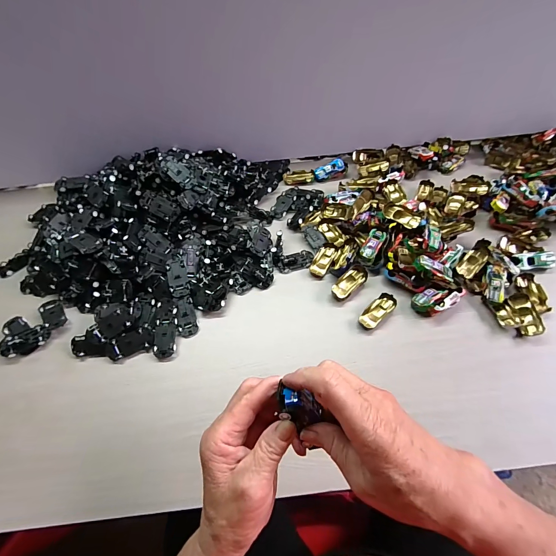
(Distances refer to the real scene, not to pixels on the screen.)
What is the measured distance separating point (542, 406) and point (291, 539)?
17.18 inches

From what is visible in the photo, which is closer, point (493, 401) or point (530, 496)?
point (493, 401)

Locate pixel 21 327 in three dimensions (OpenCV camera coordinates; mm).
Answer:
(-390, 75, 462)

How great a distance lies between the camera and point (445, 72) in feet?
3.431

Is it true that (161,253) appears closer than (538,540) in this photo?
No

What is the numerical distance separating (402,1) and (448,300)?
110.9 centimetres

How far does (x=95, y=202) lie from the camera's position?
0.510 meters

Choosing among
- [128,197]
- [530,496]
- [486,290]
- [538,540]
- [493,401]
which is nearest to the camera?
[538,540]

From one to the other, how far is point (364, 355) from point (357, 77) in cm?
117.2

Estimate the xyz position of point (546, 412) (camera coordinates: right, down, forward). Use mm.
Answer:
(349, 175, 395)

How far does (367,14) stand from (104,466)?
4.729ft

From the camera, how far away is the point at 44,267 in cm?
47.9

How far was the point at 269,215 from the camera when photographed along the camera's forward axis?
573mm

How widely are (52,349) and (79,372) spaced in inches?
2.53

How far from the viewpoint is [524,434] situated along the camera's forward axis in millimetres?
372

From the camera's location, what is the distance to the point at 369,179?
0.608 m

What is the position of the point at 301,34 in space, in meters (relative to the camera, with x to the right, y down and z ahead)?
(0.090, -0.922, 1.152)

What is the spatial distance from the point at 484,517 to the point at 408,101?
1.337 m

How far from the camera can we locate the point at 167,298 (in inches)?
18.42

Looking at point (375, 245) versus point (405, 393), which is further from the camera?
point (375, 245)

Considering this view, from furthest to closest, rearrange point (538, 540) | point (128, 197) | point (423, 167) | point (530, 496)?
point (530, 496)
point (423, 167)
point (128, 197)
point (538, 540)

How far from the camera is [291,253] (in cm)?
52.2

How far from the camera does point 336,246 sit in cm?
51.0
